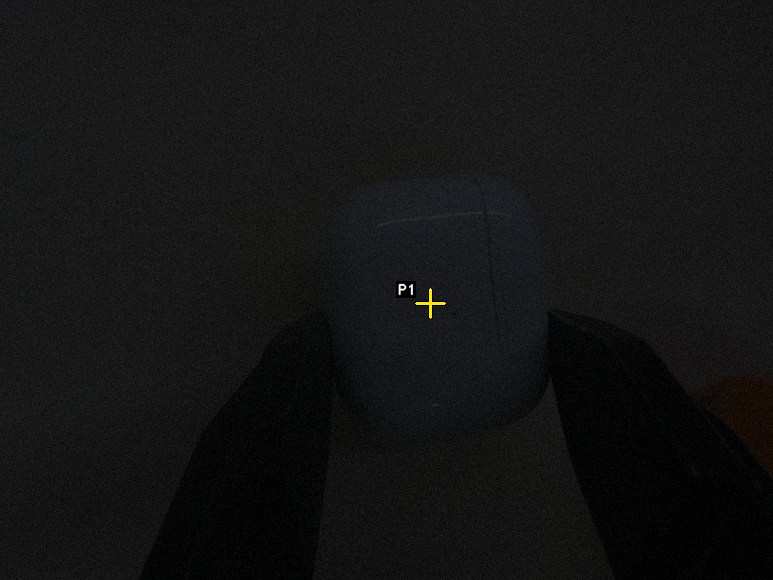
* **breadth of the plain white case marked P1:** 4.1 centimetres.
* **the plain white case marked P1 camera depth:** 8.9 centimetres.
